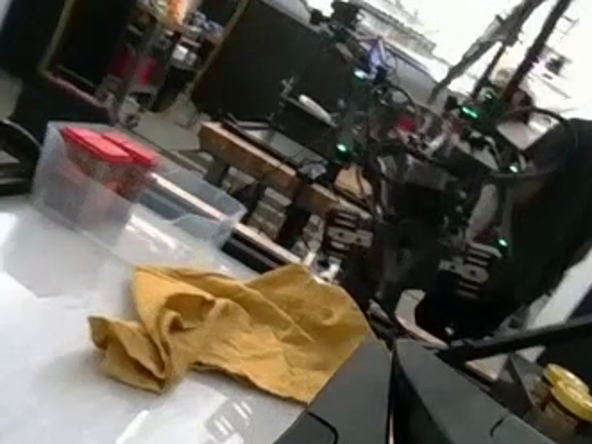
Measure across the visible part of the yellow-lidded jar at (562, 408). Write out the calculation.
Real span ≈ 4.2 cm
Edge pixels: (551, 393), (578, 428)
Apparent span = √((578 − 551)² + (428 − 393)²) = 44 px
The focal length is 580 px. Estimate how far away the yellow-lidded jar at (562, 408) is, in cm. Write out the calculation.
Distance from the camera = focal length × real span ÷ apparent span = 580 × 4.2 ÷ 44 = 55.4 cm
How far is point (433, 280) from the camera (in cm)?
58.9
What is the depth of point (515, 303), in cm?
227.9
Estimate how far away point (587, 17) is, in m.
4.18
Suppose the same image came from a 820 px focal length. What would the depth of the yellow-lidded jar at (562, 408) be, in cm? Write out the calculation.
Distance from the camera = focal length × real span ÷ apparent span = 820 × 4.2 ÷ 44 = 78.3 cm
